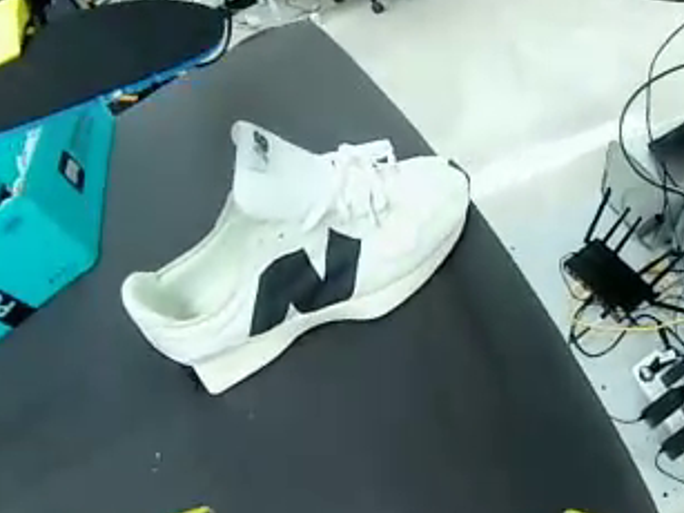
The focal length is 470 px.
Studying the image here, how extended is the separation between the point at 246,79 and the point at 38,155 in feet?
1.095

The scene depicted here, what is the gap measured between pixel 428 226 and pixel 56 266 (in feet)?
1.523

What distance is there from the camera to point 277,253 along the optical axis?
1.095 ft

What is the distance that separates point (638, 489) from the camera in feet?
0.793

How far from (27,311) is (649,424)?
3.654 feet

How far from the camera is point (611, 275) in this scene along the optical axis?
971mm

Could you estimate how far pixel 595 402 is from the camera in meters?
0.287

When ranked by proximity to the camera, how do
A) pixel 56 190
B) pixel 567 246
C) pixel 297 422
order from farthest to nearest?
1. pixel 567 246
2. pixel 56 190
3. pixel 297 422

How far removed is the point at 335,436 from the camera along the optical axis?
0.333 meters

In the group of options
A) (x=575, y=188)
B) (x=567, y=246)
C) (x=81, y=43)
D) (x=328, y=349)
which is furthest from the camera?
(x=575, y=188)

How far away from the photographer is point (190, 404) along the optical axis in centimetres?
39.0

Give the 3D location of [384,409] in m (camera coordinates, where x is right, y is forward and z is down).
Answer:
(0.031, 0.334, 0.112)

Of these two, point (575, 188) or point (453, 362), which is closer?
point (453, 362)

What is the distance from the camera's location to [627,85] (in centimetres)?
154.6

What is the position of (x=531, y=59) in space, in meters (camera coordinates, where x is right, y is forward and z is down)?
(0.766, 1.768, -0.877)

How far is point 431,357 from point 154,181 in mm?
461

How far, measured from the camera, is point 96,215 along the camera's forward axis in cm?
60.2

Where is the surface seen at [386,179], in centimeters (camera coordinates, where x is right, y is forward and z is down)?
(3.5, 37.6, -6.3)

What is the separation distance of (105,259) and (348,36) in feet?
6.881

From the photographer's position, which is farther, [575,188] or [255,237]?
[575,188]

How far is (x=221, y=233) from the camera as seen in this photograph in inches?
14.86

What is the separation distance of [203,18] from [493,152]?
4.675ft

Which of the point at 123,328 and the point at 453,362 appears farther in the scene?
the point at 123,328
